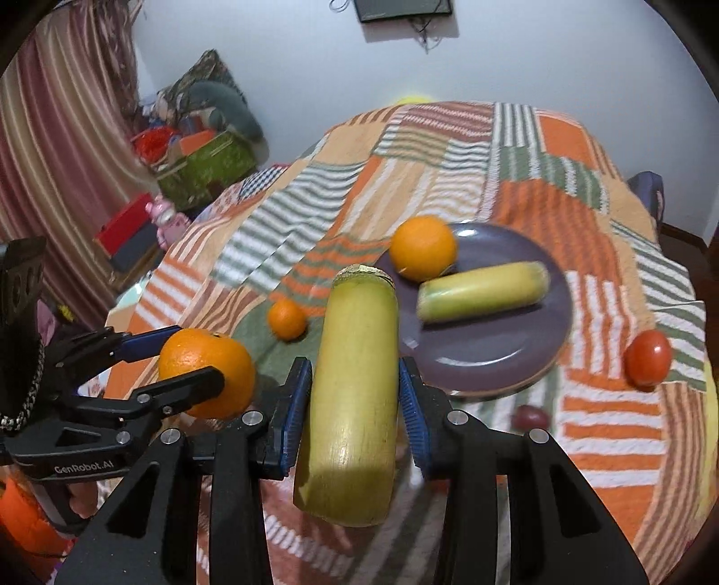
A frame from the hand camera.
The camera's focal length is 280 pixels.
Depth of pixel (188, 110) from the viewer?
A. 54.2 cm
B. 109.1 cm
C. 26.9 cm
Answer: B.
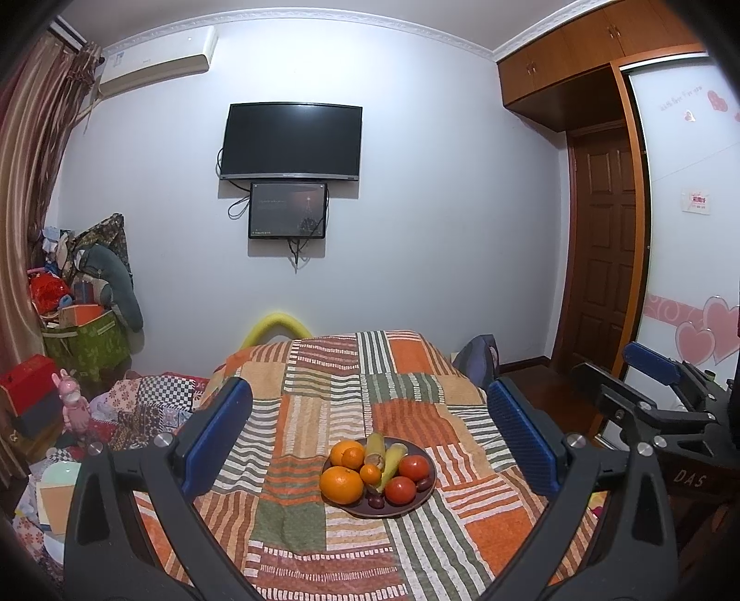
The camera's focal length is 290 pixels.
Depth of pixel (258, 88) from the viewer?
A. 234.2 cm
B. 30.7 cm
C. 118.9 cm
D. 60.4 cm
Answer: C.
